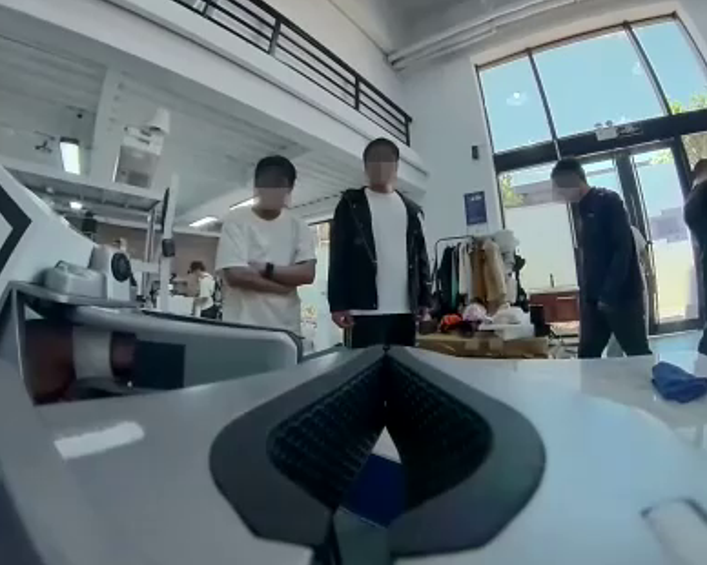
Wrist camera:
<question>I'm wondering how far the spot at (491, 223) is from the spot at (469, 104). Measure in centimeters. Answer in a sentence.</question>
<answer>distance from the spot at (469, 104) to the spot at (491, 223) is roughly 184 cm</answer>
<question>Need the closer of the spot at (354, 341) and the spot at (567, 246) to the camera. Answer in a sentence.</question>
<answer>Looking at the spot at (354, 341) and the spot at (567, 246), what sits nearer the lens is the spot at (354, 341).</answer>
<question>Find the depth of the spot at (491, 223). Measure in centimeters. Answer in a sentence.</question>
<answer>From the viewpoint of this photo, the spot at (491, 223) is 319 cm away.</answer>
